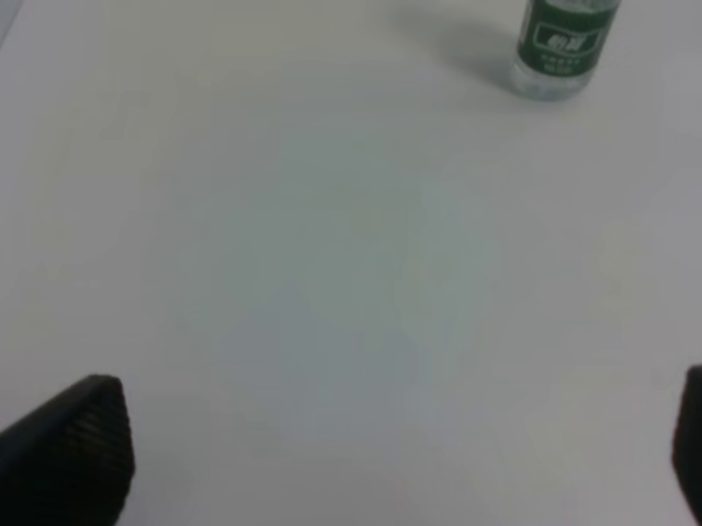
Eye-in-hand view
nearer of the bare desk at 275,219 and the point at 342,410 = the point at 342,410
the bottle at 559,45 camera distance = 0.417 meters
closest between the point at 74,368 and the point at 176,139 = the point at 74,368
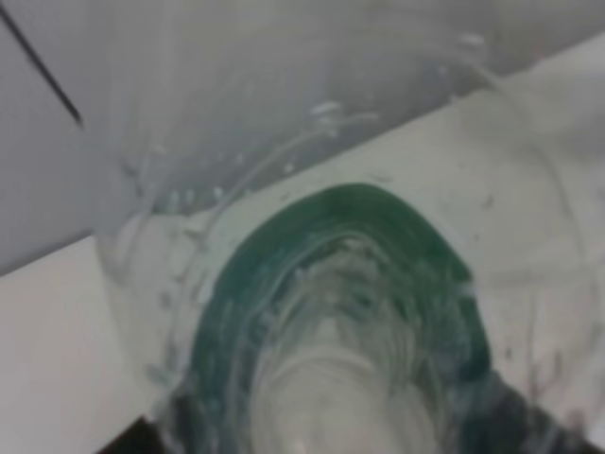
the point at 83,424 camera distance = 0.215 meters
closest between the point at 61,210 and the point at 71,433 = the point at 71,433
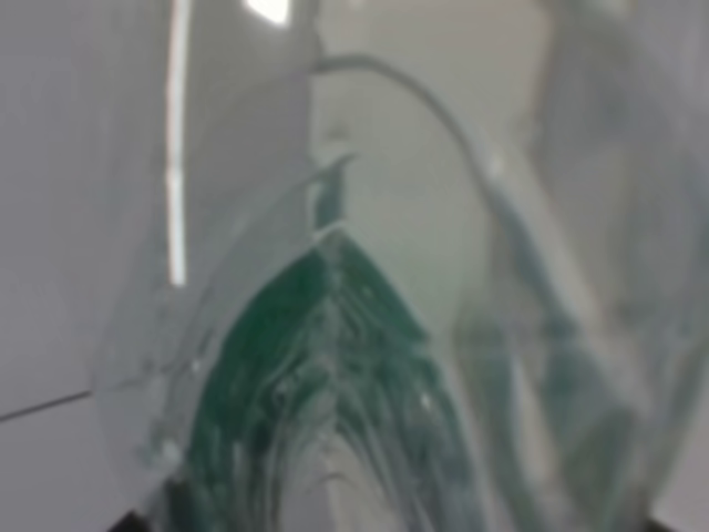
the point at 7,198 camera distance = 0.305 meters
